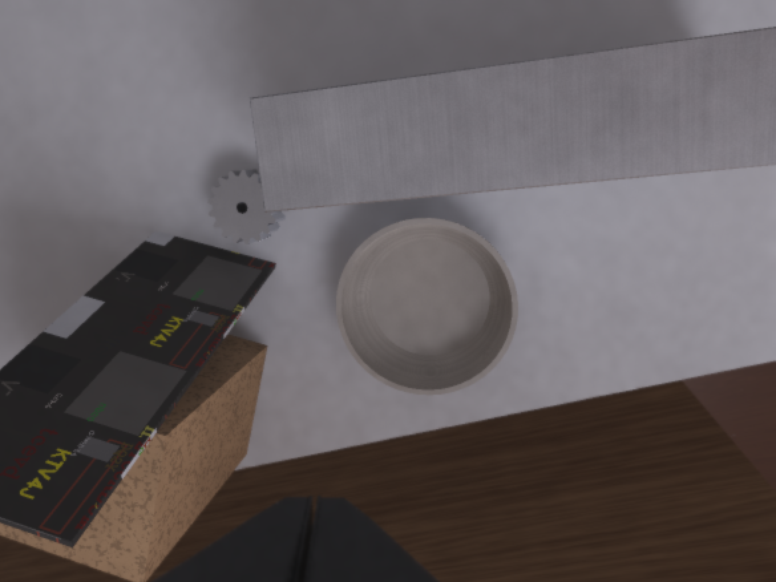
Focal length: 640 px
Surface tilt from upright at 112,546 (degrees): 90°
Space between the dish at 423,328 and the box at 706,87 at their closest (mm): 18 millimeters
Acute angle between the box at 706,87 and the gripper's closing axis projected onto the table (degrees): 6°
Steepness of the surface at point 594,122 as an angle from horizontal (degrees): 0°
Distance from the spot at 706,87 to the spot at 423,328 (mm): 236 millimeters
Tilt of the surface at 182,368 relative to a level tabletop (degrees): 70°
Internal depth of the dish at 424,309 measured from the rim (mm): 33 millimeters
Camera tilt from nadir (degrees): 15°
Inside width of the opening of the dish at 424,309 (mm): 113 millimeters
